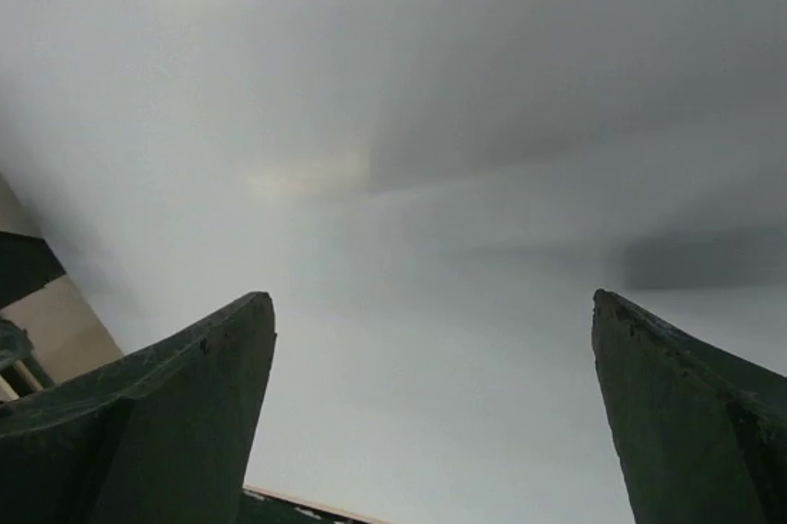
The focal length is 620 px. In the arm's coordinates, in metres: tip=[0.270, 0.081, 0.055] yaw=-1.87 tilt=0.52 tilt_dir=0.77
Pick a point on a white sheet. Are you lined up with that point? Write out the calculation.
White sheet: at (403, 86)
Where the gripper would land: (493, 225)
Error right in the picture ≈ -0.026 m
Error up in the picture ≈ 0.038 m
Picture right, in the arm's axes = (cos(yaw), sin(yaw)) = (cos(-1.87), sin(-1.87)) = (-0.295, -0.956)
Picture up, in the arm's axes = (-sin(yaw), cos(yaw)) = (0.956, -0.295)
Move = error right × picture right + error up × picture up = -0.026 × (-0.295, -0.956) + 0.038 × (0.956, -0.295) = (0.044, 0.014) m
Target = tip + move = (0.270, 0.081) + (0.044, 0.014) = (0.314, 0.095) m
Length of the move = √(0.044² + 0.014²) = 0.046 m
Lined up (within 0.02 m)? 0.046 ≥ 0.02, so no
